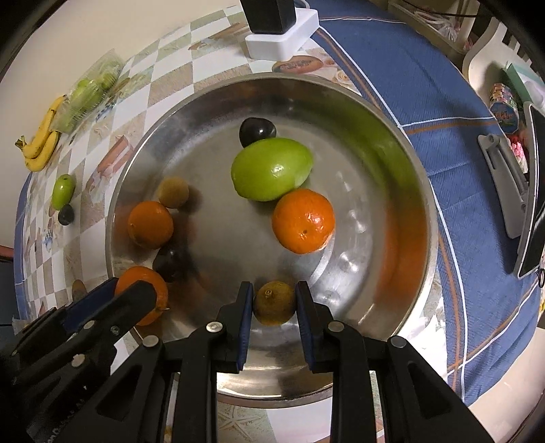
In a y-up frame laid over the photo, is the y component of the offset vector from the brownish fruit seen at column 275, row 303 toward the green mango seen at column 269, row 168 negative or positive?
Positive

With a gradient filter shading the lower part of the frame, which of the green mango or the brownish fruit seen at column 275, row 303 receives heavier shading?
The brownish fruit

